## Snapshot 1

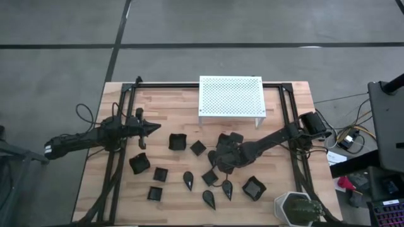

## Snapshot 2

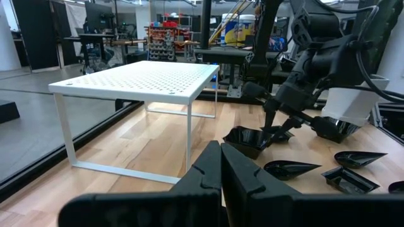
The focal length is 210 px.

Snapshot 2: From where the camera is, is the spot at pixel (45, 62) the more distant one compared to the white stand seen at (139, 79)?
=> Yes
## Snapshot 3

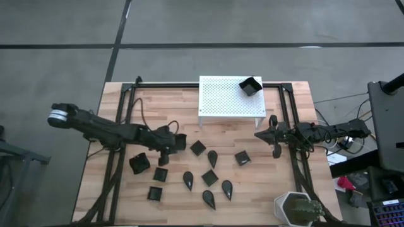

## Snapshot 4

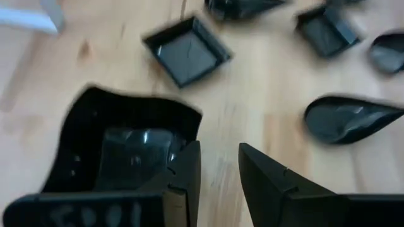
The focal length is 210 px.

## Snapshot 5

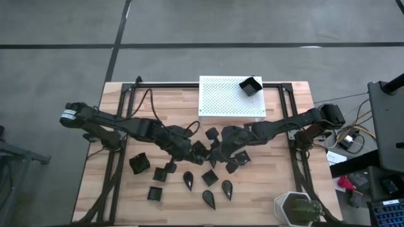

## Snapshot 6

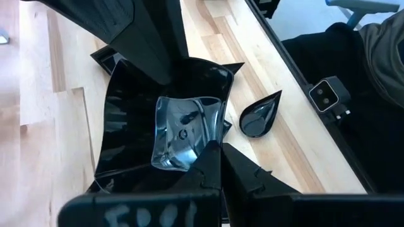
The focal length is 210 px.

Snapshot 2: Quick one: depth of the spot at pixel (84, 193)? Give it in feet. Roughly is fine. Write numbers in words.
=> One foot
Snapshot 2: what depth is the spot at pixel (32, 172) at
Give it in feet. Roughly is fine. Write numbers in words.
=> One foot
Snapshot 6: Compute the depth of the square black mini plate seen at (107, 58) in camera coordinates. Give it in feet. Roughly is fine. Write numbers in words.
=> One foot
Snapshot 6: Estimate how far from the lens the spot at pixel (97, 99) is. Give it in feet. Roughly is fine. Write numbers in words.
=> One foot
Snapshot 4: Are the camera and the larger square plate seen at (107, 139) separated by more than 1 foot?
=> No
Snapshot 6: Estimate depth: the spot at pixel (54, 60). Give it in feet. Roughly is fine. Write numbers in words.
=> One foot
